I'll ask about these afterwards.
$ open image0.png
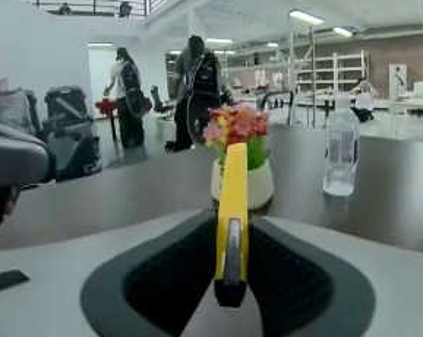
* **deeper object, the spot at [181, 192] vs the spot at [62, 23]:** The spot at [62, 23].
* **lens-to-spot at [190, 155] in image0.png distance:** 75.6 centimetres.
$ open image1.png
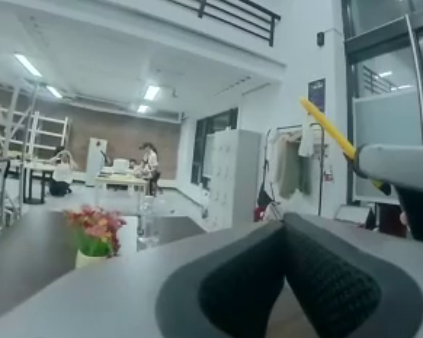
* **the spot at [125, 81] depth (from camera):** 464.4 centimetres.
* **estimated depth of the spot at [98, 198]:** 524.2 centimetres.
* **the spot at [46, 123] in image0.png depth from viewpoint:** 230.2 centimetres.
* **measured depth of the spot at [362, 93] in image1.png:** 215.5 centimetres.
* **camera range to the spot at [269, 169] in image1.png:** 282.7 centimetres.
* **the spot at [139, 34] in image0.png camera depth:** 545.0 centimetres.
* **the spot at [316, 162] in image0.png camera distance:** 59.8 centimetres.
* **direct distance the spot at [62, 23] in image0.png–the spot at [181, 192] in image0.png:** 422.2 centimetres.
